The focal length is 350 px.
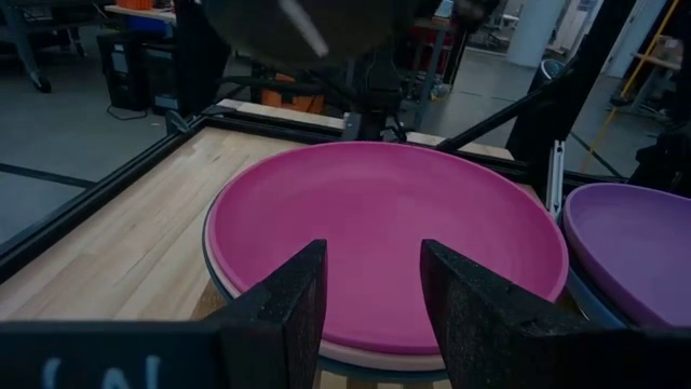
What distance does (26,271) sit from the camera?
1.251 ft

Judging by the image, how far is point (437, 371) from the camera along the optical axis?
142 mm

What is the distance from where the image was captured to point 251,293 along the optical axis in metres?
0.07

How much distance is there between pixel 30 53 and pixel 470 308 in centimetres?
437.9

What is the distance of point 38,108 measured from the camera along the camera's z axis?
2849mm

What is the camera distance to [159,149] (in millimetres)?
632

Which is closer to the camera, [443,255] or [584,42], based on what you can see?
[443,255]

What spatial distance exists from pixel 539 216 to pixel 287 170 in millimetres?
170

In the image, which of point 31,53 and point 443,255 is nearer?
point 443,255

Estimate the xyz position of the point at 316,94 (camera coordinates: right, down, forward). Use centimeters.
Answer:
(-22.9, -76.9, 259.4)

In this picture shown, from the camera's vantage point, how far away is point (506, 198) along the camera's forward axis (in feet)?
0.76

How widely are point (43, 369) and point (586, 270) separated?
0.24 meters

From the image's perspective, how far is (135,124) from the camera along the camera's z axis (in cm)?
284.0

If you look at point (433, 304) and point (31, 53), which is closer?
point (433, 304)

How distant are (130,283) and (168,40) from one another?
3.20 m

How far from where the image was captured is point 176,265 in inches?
16.56

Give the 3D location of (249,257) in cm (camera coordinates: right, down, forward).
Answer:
(-5.5, 3.3, 19.6)

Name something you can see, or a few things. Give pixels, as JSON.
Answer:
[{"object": "pink plate", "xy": [377, 238]}]
